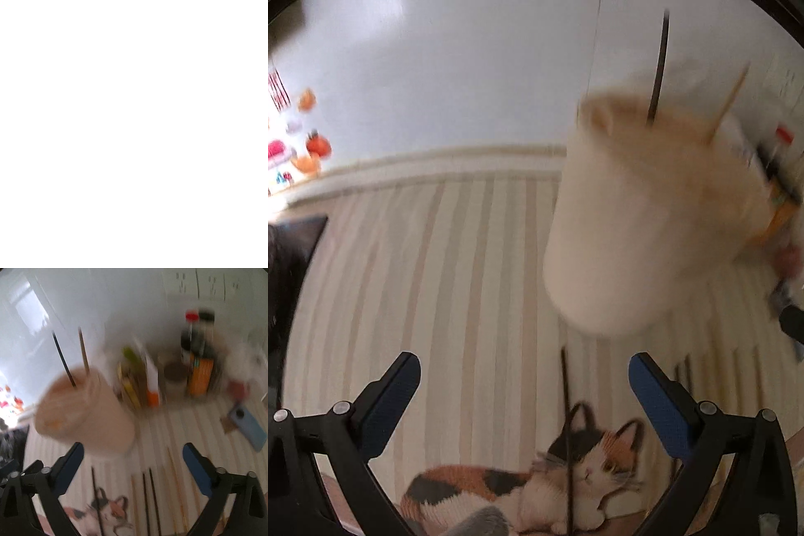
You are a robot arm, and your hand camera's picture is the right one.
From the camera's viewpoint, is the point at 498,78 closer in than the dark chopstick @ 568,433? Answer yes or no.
no

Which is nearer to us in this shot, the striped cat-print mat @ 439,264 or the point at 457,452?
the point at 457,452

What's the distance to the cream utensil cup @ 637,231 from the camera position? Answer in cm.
about 12.1 centimeters

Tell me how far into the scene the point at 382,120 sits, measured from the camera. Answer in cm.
about 26.2 centimeters

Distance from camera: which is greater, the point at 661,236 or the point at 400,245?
the point at 400,245

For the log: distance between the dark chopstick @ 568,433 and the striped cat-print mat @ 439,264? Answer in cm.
about 23.4 centimeters

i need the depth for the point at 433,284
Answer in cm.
about 27.2 centimeters

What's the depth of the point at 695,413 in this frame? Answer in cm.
about 5.9 centimeters

